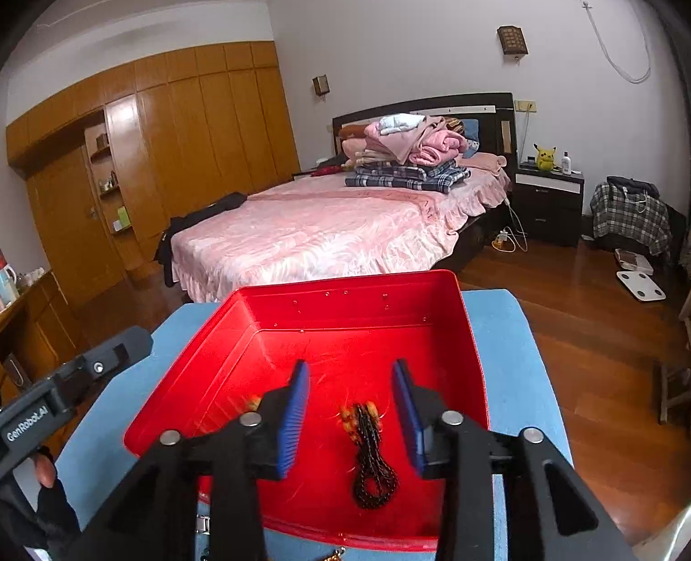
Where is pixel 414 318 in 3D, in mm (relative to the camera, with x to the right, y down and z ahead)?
(74, 40, 289)

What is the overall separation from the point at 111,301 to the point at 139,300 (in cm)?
57.5

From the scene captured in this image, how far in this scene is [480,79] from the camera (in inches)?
60.64

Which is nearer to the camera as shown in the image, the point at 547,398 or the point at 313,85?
the point at 547,398

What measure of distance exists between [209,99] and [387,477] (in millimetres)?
3621

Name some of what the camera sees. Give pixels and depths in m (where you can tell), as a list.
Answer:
- pink bed (328, 227): 0.863 m
- black bead necklace (371, 457)

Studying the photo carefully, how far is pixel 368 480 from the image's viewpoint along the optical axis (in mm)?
154

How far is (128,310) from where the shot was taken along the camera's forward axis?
6.271 ft

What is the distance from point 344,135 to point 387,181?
2.419 ft

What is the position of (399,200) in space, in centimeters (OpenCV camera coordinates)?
(20.9, -31.4, 104.7)

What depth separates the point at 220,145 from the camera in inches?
108.58

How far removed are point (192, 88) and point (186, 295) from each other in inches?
94.94

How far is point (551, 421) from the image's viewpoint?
0.155 meters

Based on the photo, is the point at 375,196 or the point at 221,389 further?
the point at 375,196

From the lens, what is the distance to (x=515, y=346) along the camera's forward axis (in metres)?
0.238

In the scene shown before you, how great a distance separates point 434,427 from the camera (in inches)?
2.81

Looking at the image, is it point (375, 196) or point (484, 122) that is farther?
point (484, 122)

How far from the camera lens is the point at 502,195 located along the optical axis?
4.999 ft
